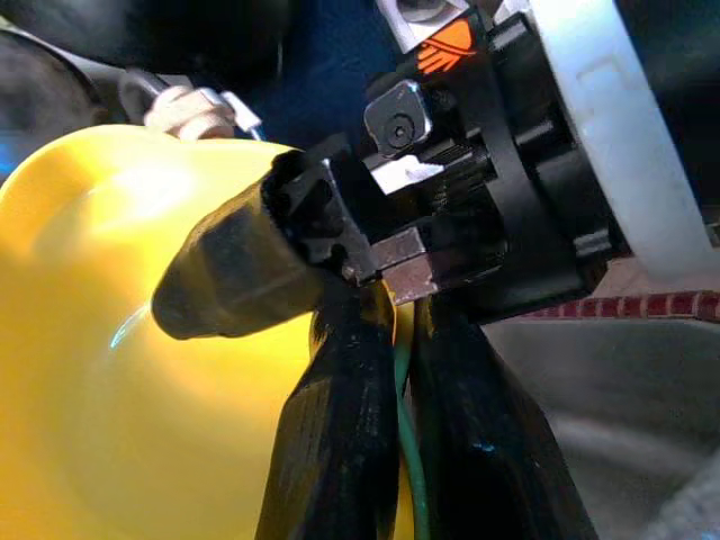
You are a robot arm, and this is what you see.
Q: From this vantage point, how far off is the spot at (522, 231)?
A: approximately 3 inches
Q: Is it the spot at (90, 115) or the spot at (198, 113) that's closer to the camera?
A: the spot at (198, 113)
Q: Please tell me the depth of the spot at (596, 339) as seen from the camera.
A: approximately 15 inches
